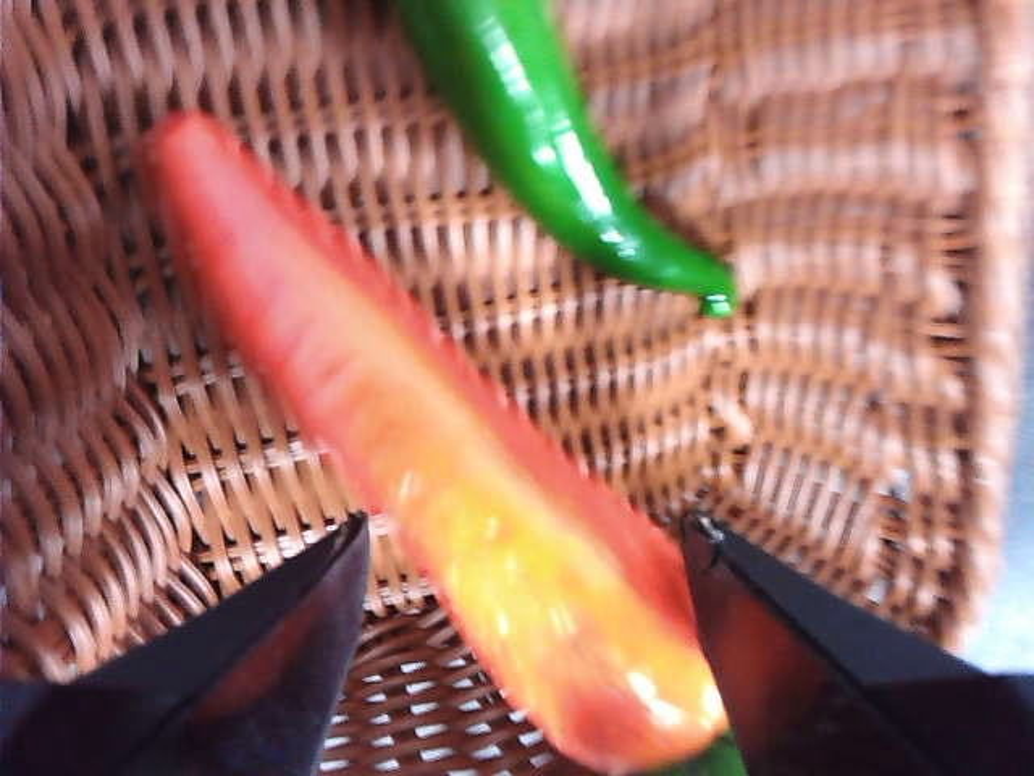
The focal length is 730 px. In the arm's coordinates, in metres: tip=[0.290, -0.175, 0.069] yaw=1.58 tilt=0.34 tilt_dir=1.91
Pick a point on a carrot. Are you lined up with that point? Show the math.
Carrot: pixel (437, 485)
Where the gripper would land: (535, 565)
Error right in the picture ≈ -0.016 m
Error up in the picture ≈ 0.015 m
Picture right, in the arm's axes = (cos(yaw), sin(yaw)) = (cos(1.58), sin(1.58)) = (-0.009, 1.000)
Picture up, in the arm's axes = (-sin(yaw), cos(yaw)) = (-1.000, -0.009)
Move = error right · picture right + error up · picture up = -0.016 · (-0.009, 1.000) + 0.015 · (-1.000, -0.009) = (-0.015, -0.016) m
Target = tip + move = (0.290, -0.175) + (-0.015, -0.016) = (0.275, -0.191) m
Length of the move = √((-0.015)² + (-0.016)²) = 0.022 m
Lined up (within 0.02 m)? 0.022 ≥ 0.02, so no
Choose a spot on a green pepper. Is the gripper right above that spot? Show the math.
Green pepper: pixel (550, 146)
Where the gripper would land: (535, 565)
Error right in the picture ≈ 0.014 m
Error up in the picture ≈ 0.070 m
Picture right, in the arm's axes = (cos(yaw), sin(yaw)) = (cos(1.58), sin(1.58)) = (-0.009, 1.000)
Picture up, in the arm's axes = (-sin(yaw), cos(yaw)) = (-1.000, -0.009)
Move = error right · picture right + error up · picture up = 0.014 · (-0.009, 1.000) + 0.070 · (-1.000, -0.009) = (-0.070, 0.013) m
Target = tip + move = (0.290, -0.175) + (-0.070, 0.013) = (0.220, -0.162) m
Length of the move = √((-0.070)² + 0.013²) = 0.071 m
Lined up (within 0.02 m)? 0.071 ≥ 0.02, so no
